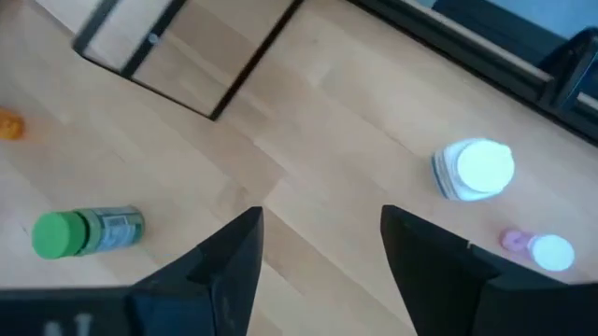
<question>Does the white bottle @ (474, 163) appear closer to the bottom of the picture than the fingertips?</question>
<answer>No.</answer>
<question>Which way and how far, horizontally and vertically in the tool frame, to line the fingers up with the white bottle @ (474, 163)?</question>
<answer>Right by 0.121 meters, down by 0.022 meters.</answer>
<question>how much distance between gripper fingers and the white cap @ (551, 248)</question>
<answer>Around 0.221 meters.</answer>
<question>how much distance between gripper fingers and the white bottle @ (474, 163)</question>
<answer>Around 0.168 meters.</answer>
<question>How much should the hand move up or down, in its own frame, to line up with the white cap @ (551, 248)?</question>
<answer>Down by 0.083 meters.</answer>
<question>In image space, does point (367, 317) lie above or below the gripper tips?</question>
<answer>Below.</answer>
